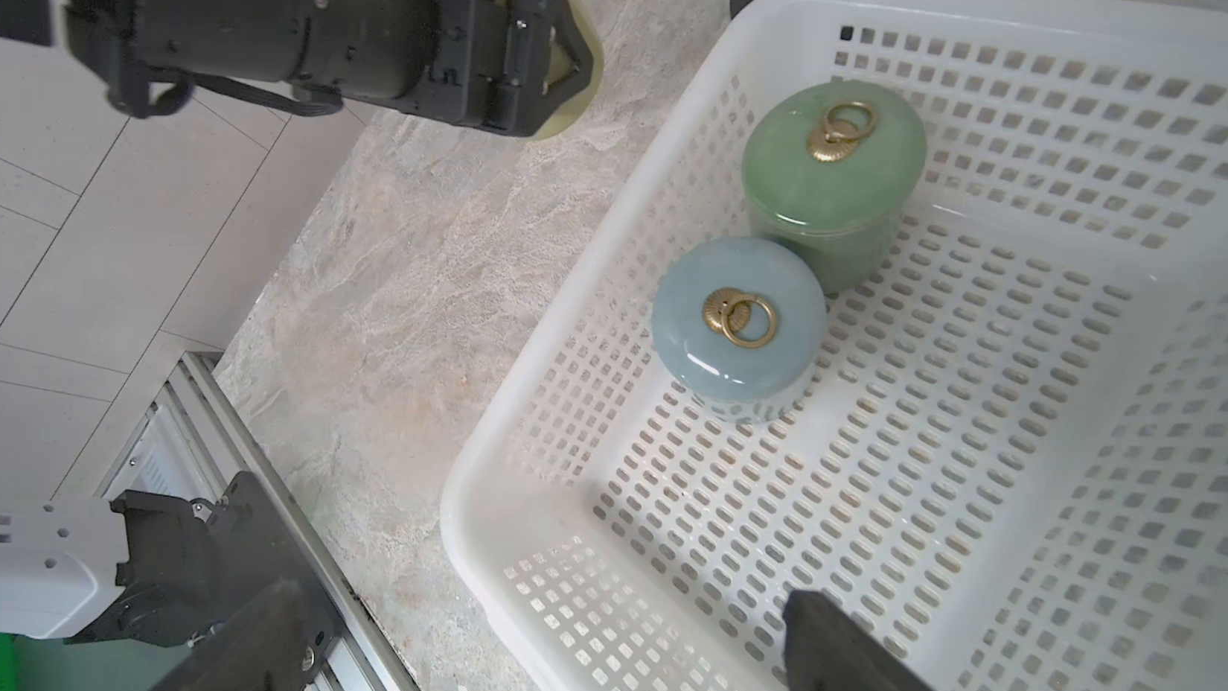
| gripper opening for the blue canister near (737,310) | 8.2 centimeters |
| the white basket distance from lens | 25.0 centimeters |
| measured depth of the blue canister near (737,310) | 24.3 centimeters |
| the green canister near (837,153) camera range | 24.1 centimeters |
